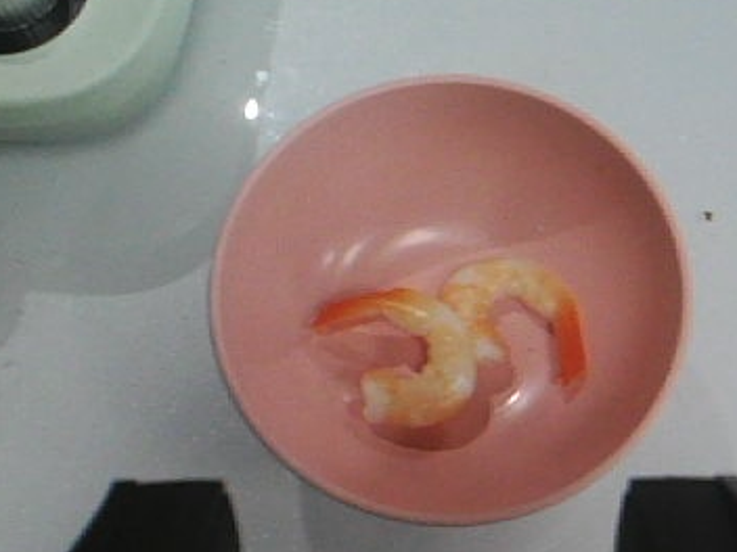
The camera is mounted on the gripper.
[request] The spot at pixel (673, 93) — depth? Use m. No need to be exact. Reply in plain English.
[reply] In camera coordinates, the spot at pixel (673, 93) has a depth of 0.37 m.
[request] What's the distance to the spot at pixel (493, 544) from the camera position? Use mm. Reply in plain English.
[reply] The camera is separated from the spot at pixel (493, 544) by 319 mm.
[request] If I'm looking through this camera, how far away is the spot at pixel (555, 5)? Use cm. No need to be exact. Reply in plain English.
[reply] The camera is separated from the spot at pixel (555, 5) by 39 cm.
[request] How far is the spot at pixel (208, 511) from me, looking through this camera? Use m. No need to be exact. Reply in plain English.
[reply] The spot at pixel (208, 511) appears at a camera distance of 0.10 m.
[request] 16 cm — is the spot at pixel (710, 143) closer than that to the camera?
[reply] No.
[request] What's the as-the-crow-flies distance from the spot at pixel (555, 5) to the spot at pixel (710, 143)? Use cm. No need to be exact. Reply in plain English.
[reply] From the spot at pixel (555, 5) to the spot at pixel (710, 143) it is 8 cm.
